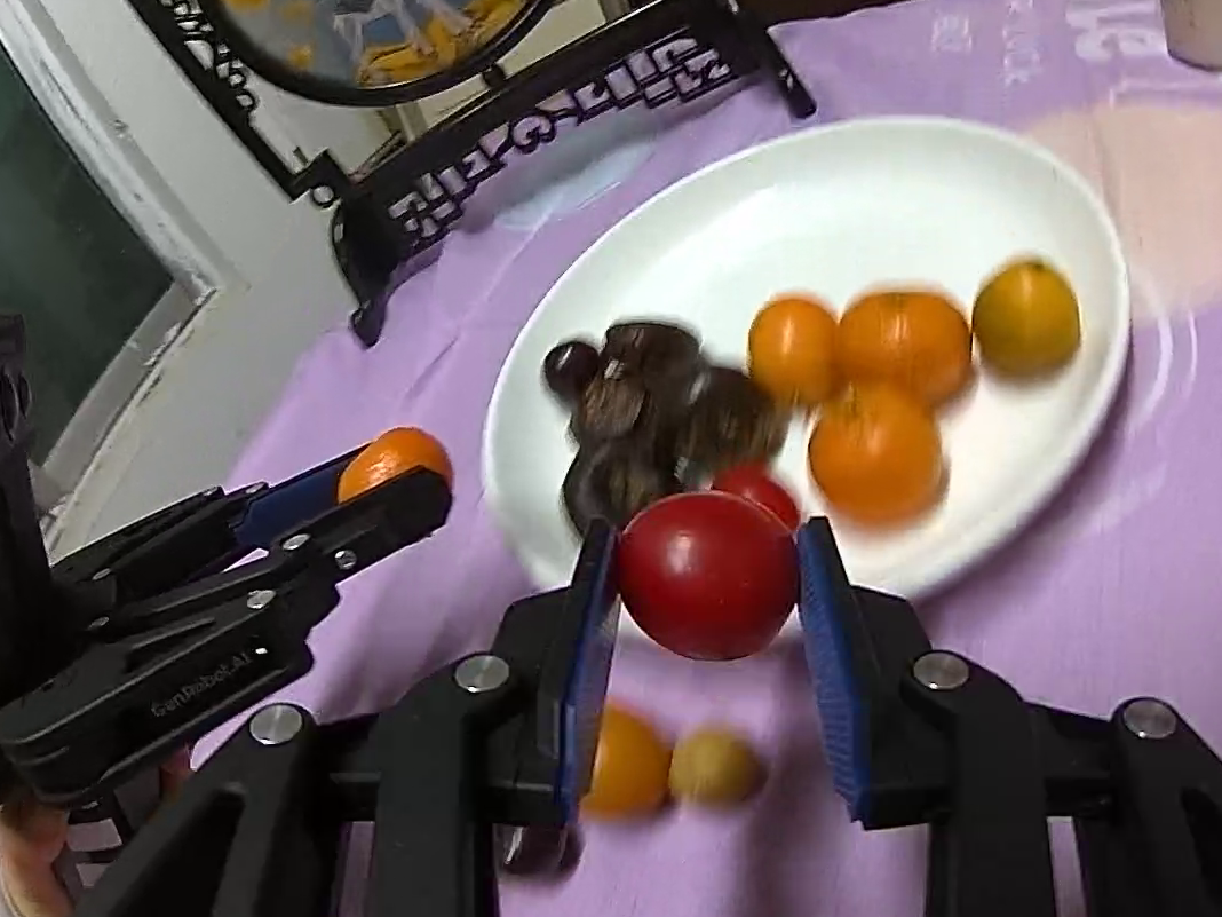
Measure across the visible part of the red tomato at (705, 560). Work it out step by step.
True span ≈ 2.9 cm
Endpoints: (705, 491), (705, 661)
Apparent span = 661 - 491 = 170 px
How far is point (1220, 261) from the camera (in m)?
0.215
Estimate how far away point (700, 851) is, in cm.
16.6
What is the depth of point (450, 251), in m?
0.532
